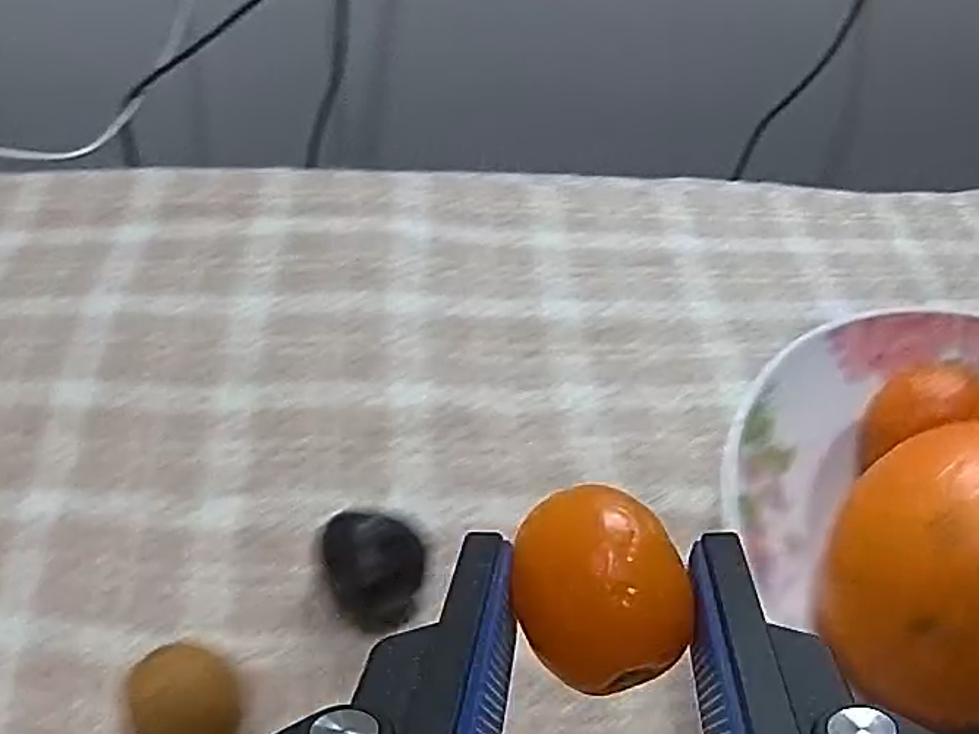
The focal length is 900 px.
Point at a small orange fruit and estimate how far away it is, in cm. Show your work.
Pixel: (601, 591)
Edge pixels: (550, 494), (645, 684)
Size in the image = √((645 - 550)² + (684 - 494)²) = 212 px
True size ≈ 2.7 cm
Depth = focal length × true size / size in the image = 900 × 2.7 / 212 = 11.5 cm
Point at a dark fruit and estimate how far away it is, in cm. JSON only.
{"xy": [371, 560], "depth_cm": 18.4}
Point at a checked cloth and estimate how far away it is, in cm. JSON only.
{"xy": [180, 350], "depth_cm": 23.9}
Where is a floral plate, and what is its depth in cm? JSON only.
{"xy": [776, 410], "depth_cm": 22.1}
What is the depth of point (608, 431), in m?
0.25
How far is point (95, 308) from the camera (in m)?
0.24
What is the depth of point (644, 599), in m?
0.11
